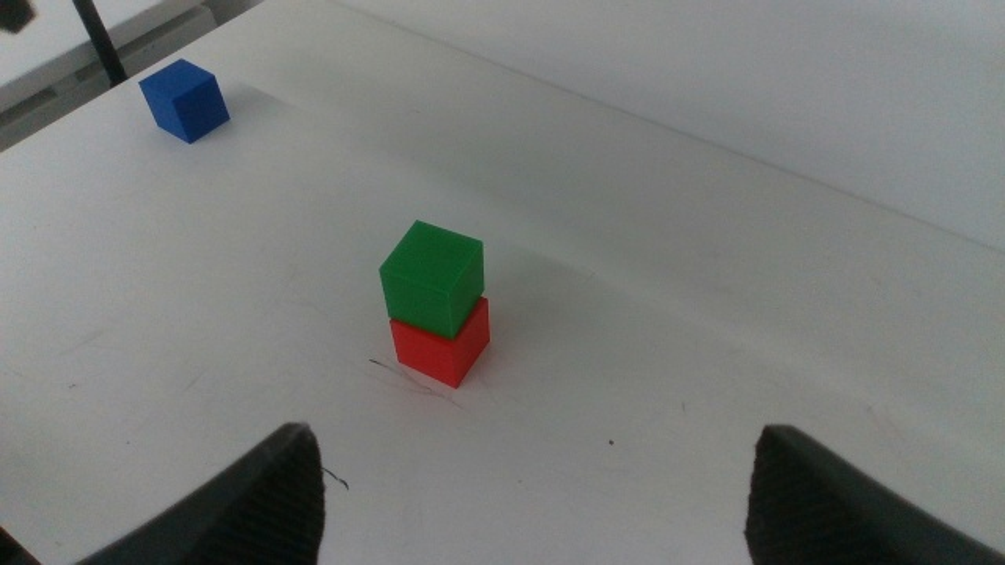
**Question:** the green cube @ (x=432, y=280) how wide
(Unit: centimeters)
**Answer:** 7.0

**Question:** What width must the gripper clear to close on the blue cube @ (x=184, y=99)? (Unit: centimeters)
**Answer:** 6.9

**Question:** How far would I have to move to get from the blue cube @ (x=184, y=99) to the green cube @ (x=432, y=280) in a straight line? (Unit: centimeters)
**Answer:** 36.5

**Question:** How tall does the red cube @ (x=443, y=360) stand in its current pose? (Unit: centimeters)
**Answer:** 5.0

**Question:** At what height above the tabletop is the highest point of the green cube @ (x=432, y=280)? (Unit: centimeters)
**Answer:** 10.6

